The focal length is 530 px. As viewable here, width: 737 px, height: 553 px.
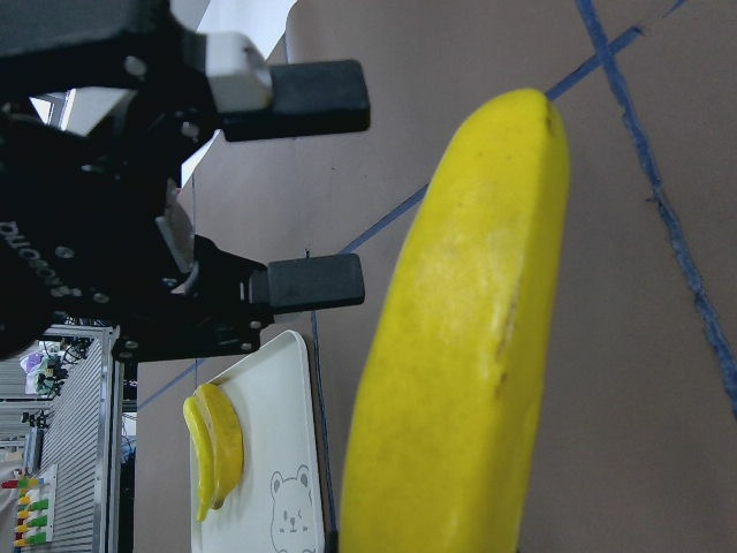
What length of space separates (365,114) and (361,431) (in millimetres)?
90

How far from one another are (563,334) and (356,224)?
10.99 inches

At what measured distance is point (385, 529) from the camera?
0.348 feet

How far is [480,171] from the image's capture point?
0.13m

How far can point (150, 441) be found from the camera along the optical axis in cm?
109.3

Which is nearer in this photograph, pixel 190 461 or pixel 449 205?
pixel 449 205

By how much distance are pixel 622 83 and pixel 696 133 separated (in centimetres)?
6.3

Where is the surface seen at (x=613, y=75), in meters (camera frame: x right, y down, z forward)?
(0.159, -0.131, 0.348)

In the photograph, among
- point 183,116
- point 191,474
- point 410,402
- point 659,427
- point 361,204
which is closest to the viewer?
point 410,402

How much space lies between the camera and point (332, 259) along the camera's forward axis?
0.24 metres

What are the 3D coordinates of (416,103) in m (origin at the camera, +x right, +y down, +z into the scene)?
(0.045, -0.166, 0.515)

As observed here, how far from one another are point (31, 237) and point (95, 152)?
1.42 inches

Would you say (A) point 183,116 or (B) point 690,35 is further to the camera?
(B) point 690,35

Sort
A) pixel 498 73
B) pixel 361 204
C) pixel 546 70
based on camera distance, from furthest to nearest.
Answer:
pixel 361 204 → pixel 498 73 → pixel 546 70

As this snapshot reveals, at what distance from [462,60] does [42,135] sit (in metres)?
0.40

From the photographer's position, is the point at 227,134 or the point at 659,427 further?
the point at 659,427

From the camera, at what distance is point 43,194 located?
145mm

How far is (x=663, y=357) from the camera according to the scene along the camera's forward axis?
301mm

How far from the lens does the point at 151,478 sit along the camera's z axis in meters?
1.05

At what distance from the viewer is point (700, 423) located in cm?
28.2

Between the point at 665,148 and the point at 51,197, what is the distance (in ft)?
1.04

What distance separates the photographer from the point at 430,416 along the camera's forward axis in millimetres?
108

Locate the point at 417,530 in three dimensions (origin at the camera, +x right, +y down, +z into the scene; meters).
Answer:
(0.009, 0.049, 0.102)
